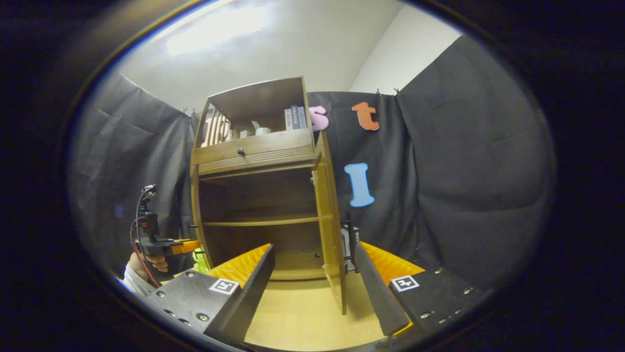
- Does the spot at pixel (396,192) or the spot at pixel (219,102) sit farther from the camera?
- the spot at pixel (396,192)
- checking depth order, the spot at pixel (448,197) or the spot at pixel (239,131) nearer the camera?
- the spot at pixel (448,197)
- From the camera, how far is the spot at pixel (282,109)?
- 0.960 meters
- Report the point-to-point distance between the spot at pixel (386,96) and the spot at pixel (448,197).
- 1.022 meters
